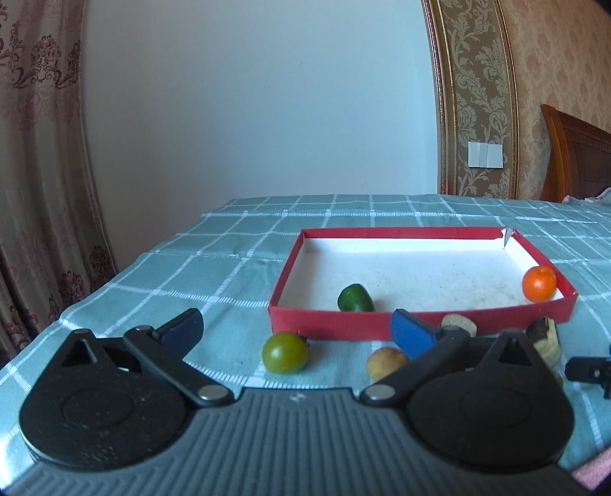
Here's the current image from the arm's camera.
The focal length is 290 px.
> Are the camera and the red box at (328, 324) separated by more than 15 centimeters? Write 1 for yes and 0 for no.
1
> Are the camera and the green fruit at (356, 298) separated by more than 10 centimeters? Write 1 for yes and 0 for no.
1
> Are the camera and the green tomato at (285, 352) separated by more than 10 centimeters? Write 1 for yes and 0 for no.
1
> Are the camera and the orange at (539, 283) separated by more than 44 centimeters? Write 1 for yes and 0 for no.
0
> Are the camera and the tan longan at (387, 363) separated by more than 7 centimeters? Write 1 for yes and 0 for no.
1
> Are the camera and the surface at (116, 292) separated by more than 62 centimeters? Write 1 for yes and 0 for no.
0
